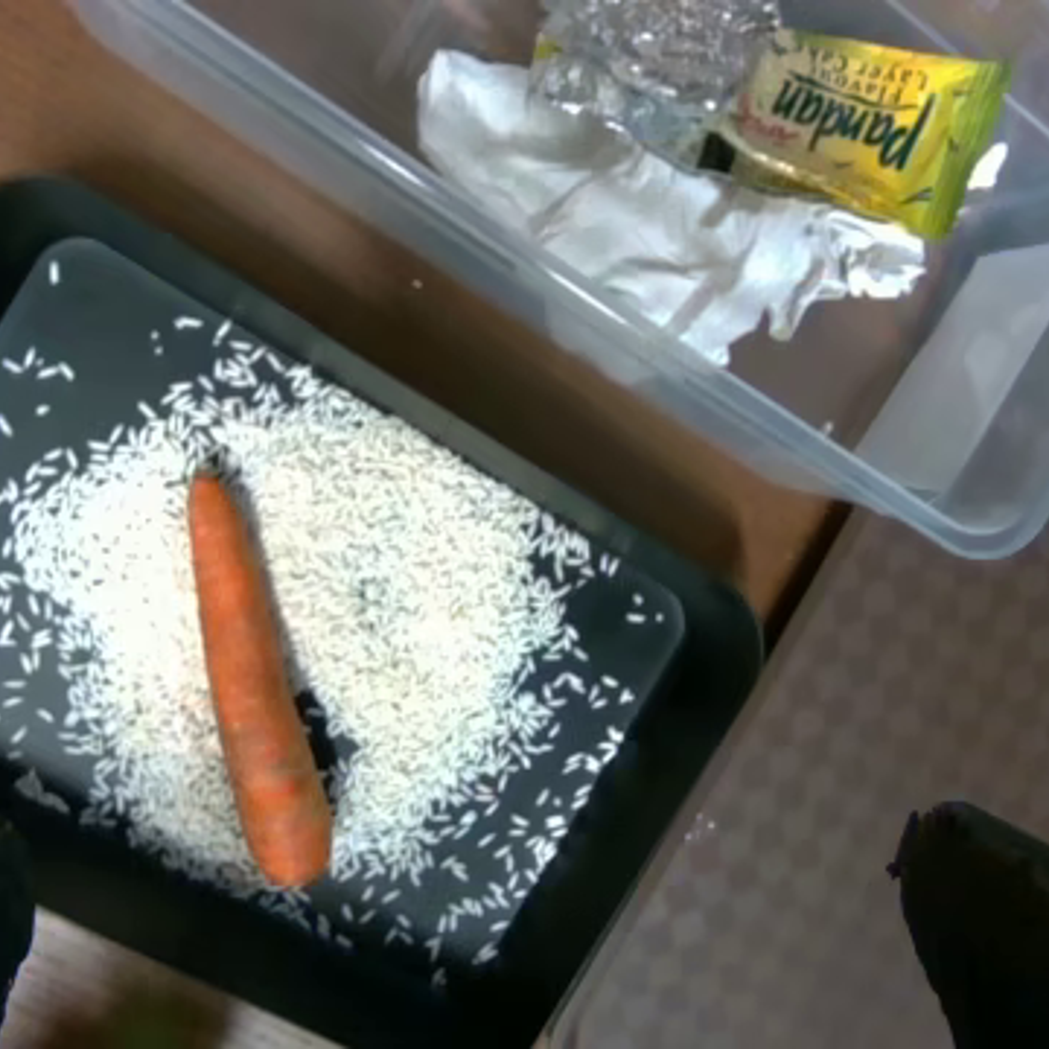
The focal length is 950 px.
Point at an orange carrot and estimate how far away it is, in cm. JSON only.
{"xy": [281, 796], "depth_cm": 29.2}
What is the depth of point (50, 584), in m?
0.30
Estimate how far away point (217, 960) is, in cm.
29.9
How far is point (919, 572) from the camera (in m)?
0.35
